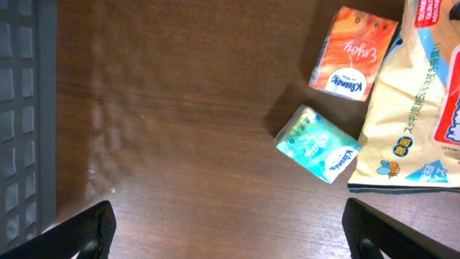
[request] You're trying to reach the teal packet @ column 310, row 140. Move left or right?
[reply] right
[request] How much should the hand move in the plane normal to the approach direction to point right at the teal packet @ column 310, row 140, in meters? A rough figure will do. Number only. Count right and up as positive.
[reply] [0.08, -0.04]
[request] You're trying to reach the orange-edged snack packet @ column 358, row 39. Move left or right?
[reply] right
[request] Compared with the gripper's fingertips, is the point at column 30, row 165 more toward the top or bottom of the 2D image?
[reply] top
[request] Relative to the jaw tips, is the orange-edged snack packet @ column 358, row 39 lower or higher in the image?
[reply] higher
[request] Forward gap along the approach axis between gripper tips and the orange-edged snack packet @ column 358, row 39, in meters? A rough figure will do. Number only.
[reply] 0.15
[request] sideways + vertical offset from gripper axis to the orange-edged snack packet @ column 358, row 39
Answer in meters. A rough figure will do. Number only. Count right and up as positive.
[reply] [0.12, 0.05]
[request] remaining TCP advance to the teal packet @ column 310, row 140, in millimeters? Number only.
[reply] 137
